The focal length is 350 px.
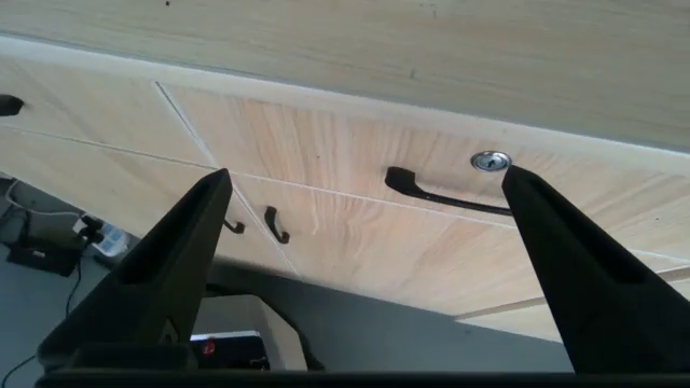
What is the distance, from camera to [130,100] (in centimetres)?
23.2

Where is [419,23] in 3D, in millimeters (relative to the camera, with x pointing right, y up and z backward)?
(46, 102, -214)

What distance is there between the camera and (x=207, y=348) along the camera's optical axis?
0.80 m

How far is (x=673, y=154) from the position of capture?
190 millimetres

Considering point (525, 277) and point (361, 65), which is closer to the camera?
point (361, 65)

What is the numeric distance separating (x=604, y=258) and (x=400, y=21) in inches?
7.02

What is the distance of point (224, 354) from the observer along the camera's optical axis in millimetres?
803

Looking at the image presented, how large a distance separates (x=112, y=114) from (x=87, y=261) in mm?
993

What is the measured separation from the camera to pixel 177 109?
0.23 metres

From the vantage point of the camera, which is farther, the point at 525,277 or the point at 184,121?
the point at 525,277

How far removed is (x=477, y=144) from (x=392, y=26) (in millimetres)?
87

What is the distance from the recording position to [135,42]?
0.20m

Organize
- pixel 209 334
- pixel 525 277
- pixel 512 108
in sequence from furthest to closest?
pixel 209 334, pixel 525 277, pixel 512 108

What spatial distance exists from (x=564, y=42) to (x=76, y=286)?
4.075ft

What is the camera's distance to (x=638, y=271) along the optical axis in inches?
3.07

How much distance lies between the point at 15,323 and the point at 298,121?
1209 millimetres

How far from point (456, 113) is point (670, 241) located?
0.751 feet

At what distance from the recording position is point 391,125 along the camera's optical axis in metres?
0.20

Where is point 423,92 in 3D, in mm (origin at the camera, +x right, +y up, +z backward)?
(43, 55, -194)

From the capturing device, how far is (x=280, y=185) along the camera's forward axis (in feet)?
1.03

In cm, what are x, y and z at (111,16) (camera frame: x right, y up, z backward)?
(-13.7, 10.2, -20.3)

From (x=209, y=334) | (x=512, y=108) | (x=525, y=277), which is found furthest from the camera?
(x=209, y=334)

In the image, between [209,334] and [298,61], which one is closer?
[298,61]
